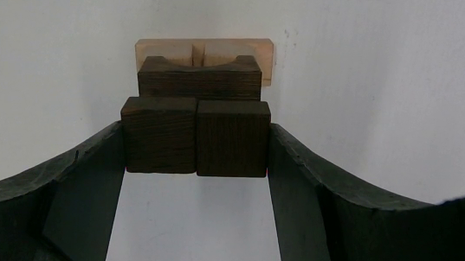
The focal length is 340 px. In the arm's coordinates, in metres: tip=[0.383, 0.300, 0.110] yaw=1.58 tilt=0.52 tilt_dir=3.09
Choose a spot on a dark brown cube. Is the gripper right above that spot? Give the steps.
Dark brown cube: at (231, 127)
Going straight down, the gripper lands at: (196, 129)
Error right in the picture ≈ 0.015 m
Error up in the picture ≈ 0.006 m
Picture right, in the arm's axes = (cos(yaw), sin(yaw)) = (cos(1.58), sin(1.58)) = (-0.009, 1.000)
Picture up, in the arm's axes = (-sin(yaw), cos(yaw)) = (-1.000, -0.009)
Move = error right × picture right + error up × picture up = 0.015 × (-0.009, 1.000) + 0.006 × (-1.000, -0.009) = (-0.006, 0.015) m
Target = tip + move = (0.383, 0.300) + (-0.006, 0.015) = (0.377, 0.315) m
Length of the move = √((-0.006)² + 0.015²) = 0.016 m
Lined up (within 0.02 m)? 0.016 < 0.02, so yes
